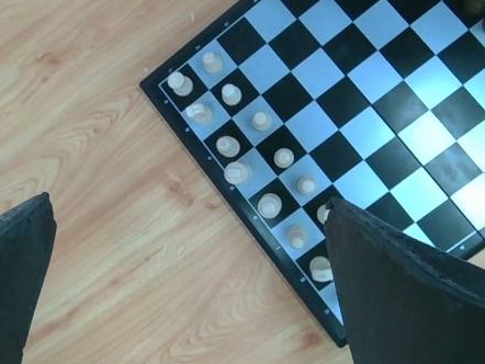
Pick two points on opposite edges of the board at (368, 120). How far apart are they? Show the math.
True size ≈ 24.5 cm
Edges: (240, 219), (484, 32)
Apparent size = √((484 - 240)² + (219 - 32)²) = 307 px
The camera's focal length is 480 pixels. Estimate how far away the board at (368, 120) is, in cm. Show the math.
Depth = focal length · true size / apparent size = 480 · 24.5 / 307 = 38.3 cm
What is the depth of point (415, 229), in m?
0.375
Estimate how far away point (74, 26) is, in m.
0.459
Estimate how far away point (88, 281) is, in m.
0.444
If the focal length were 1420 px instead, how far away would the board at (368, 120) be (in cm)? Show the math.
Depth = focal length · true size / apparent size = 1420 · 24.5 / 307 = 113.3 cm
